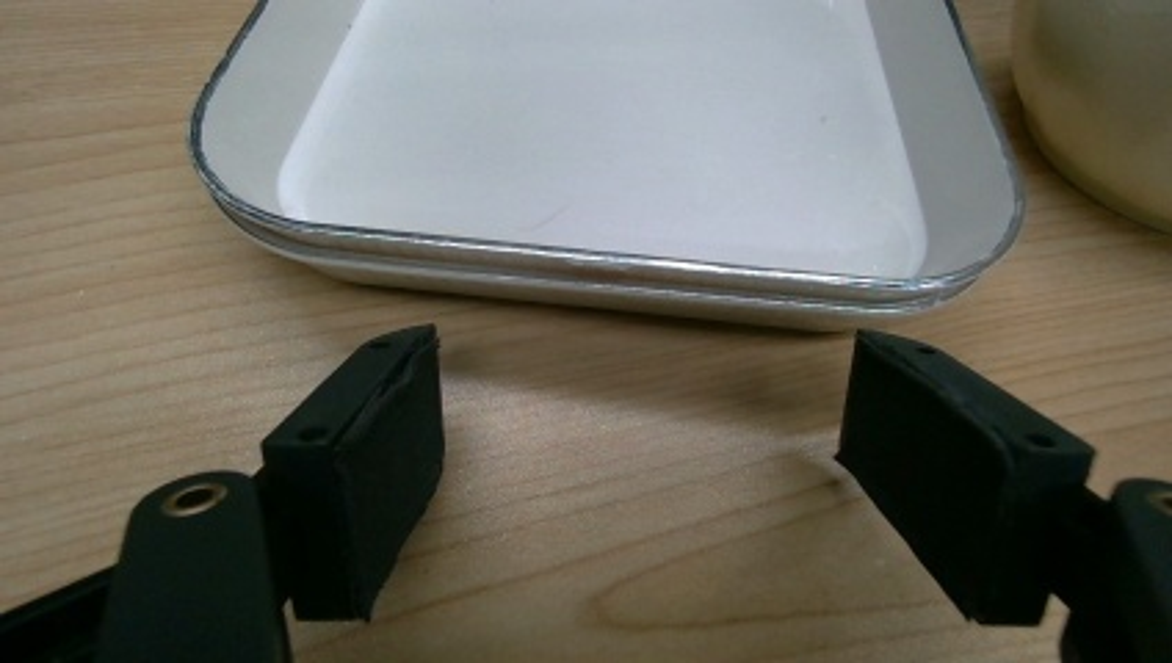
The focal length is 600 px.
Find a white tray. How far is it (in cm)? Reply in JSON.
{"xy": [725, 158], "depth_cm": 13.6}
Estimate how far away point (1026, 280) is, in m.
0.132
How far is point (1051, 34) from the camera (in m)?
0.130
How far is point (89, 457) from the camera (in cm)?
10.1
